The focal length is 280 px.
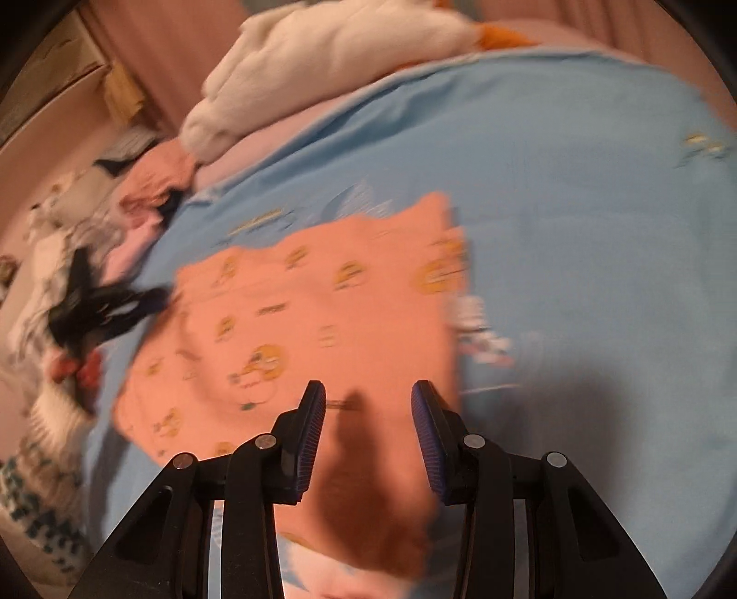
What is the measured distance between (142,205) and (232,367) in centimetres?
64.0

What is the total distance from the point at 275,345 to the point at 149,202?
2.100ft

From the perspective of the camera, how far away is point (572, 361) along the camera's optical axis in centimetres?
10.6

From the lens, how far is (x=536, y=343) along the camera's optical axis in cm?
11.9

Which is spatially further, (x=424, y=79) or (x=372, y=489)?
(x=424, y=79)

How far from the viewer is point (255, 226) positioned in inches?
12.57

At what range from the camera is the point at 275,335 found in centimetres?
18.5

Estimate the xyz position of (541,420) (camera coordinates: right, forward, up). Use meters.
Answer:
(0.074, 0.100, -0.044)

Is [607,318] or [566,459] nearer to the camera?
[566,459]

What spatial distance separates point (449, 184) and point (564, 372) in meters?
0.173

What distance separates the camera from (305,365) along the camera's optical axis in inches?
6.36

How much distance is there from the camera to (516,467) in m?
0.066

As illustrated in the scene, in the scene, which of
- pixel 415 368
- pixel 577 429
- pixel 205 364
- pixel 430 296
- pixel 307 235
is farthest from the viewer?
pixel 307 235

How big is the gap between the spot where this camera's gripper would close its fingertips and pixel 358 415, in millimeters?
12

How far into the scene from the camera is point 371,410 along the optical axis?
0.432 ft

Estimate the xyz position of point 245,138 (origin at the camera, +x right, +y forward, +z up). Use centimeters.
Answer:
(-22.7, 41.7, 33.2)

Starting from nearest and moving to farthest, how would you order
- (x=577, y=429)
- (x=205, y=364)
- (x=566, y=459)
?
(x=566, y=459) → (x=577, y=429) → (x=205, y=364)

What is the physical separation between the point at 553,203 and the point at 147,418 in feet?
1.262

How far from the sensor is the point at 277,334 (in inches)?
7.29

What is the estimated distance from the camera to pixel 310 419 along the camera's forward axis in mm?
89

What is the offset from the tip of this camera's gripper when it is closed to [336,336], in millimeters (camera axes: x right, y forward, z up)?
(-19, 36, 26)

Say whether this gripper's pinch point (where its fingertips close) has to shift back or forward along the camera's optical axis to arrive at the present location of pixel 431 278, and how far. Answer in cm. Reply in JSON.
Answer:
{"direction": "forward", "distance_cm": 3.3}

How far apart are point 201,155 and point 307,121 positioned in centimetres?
30.2

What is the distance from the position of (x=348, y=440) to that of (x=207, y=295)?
0.725 feet

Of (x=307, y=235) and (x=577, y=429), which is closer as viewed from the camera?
(x=577, y=429)

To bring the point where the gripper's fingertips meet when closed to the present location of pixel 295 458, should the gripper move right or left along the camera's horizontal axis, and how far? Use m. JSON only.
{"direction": "left", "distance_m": 0.021}

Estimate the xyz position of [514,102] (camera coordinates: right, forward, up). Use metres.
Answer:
(0.155, 0.207, 0.229)
